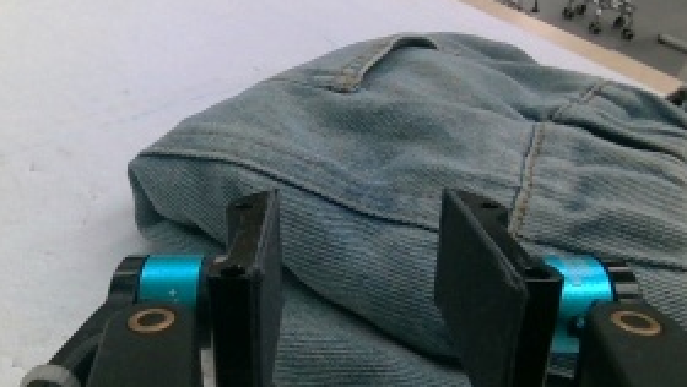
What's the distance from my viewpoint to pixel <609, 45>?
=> 278.9 cm.
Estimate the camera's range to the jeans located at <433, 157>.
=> 14.6 cm.
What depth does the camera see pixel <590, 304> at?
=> 7.1 cm.
